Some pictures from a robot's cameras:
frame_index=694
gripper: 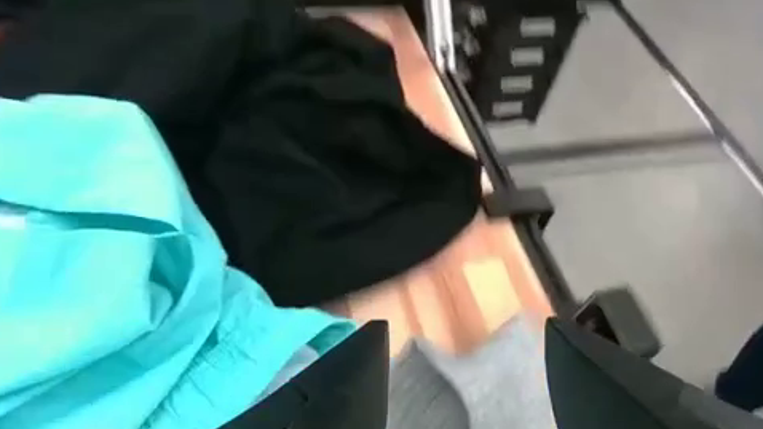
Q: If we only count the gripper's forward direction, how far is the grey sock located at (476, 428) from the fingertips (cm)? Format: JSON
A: {"estimate_cm": 13.3}
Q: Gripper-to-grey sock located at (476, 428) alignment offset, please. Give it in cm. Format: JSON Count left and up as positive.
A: {"left_cm": -1.6, "up_cm": -12.7}
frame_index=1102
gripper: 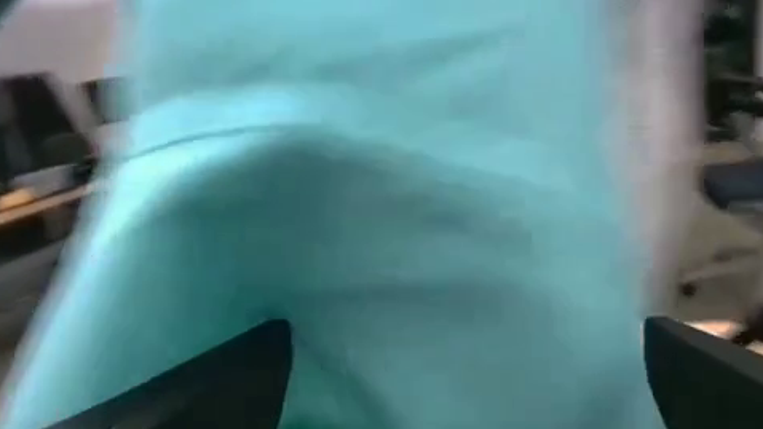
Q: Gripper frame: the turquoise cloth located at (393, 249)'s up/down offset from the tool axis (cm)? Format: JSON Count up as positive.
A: {"up_cm": 2.0}
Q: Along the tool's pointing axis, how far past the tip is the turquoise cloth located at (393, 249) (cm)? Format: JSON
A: {"estimate_cm": 0.5}
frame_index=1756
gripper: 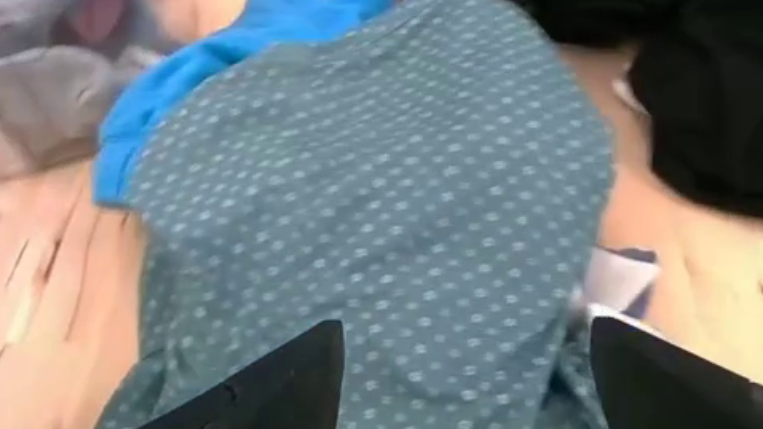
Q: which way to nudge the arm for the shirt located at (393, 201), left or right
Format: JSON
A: {"estimate": "left"}
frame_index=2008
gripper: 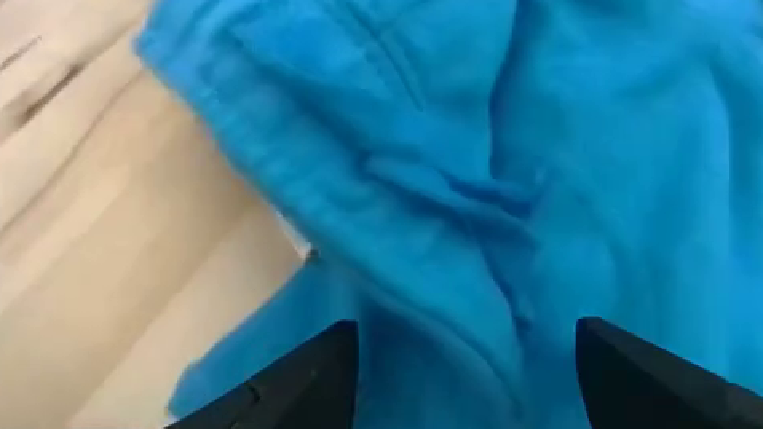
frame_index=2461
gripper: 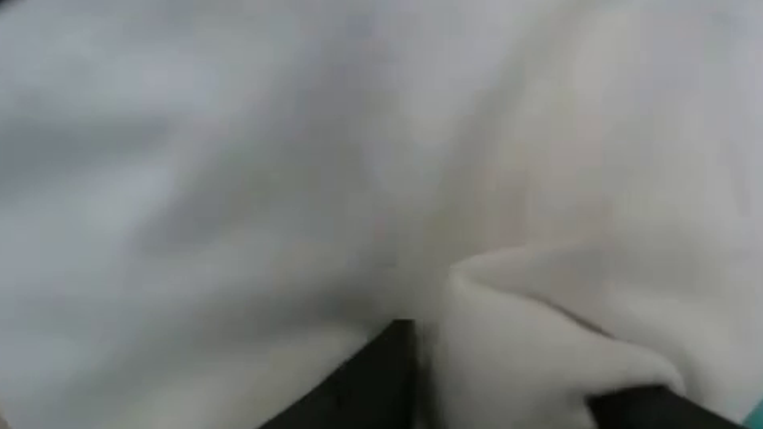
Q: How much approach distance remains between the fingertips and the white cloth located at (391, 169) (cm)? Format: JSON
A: {"estimate_cm": 1.5}
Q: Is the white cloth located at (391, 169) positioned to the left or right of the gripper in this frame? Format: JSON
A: {"estimate": "left"}
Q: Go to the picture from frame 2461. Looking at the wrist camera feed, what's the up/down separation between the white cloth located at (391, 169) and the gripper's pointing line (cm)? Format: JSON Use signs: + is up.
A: {"up_cm": 3.4}
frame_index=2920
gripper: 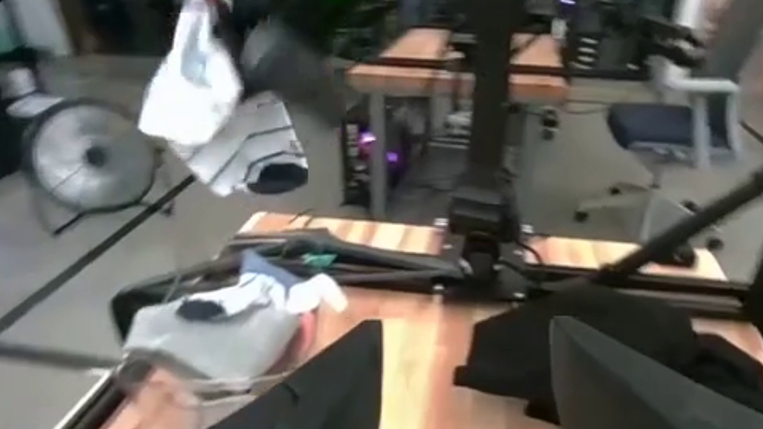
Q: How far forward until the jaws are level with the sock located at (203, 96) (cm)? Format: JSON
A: {"estimate_cm": 20.9}
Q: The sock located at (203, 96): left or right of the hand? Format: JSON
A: {"estimate": "left"}
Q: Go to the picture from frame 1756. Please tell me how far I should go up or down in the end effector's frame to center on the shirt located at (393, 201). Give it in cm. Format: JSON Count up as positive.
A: {"up_cm": 0.5}
